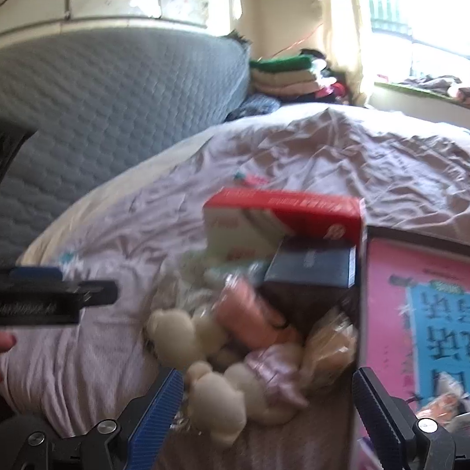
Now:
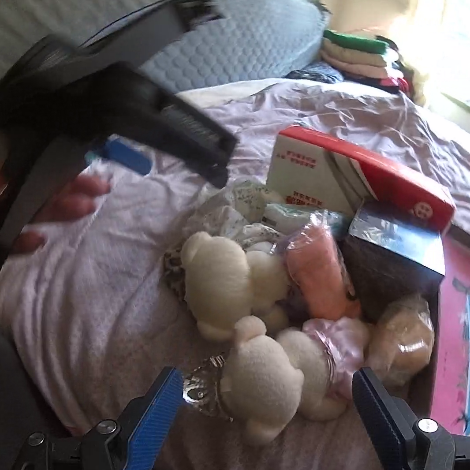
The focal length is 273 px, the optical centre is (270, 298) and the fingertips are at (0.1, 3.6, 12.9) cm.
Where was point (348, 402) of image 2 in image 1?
[294, 407]
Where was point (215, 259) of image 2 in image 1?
[169, 328]
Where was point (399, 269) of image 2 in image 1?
[313, 294]
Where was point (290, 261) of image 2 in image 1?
[217, 316]
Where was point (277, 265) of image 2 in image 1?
[212, 320]
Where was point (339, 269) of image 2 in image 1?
[258, 311]
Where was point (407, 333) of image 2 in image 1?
[325, 344]
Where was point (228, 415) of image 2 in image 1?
[198, 431]
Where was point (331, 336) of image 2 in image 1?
[263, 361]
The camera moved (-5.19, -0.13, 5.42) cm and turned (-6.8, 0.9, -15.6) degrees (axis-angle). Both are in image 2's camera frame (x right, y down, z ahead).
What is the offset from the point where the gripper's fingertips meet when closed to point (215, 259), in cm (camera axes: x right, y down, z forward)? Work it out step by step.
In image 1: (169, 328)
Lens distortion: too large to triangulate
Depth ≈ 15.0 cm
Right of the camera = (x - centre x) · depth / focal length = (215 - 270) · 15.0 / 273 = -3.0 cm
Down from the camera = (y - centre y) · depth / focal length = (259 - 298) · 15.0 / 273 = -2.1 cm
From the fingertips = (right, down, depth) - fingertips = (-3.0, -2.1, 15.0) - (0.1, 3.6, 12.9) = (-3.1, -5.7, 2.1) cm
Between the fingers? no
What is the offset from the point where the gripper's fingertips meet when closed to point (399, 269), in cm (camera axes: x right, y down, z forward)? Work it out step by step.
In image 1: (313, 294)
Lens distortion: too large to triangulate
Depth ≈ 17.0 cm
Right of the camera ≈ 8.8 cm
Down from the camera ≈ -2.0 cm
From the fingertips = (right, down, depth) - fingertips = (8.8, -2.0, 17.0) - (0.1, 3.6, 12.9) = (8.7, -5.6, 4.1) cm
Between the fingers? no
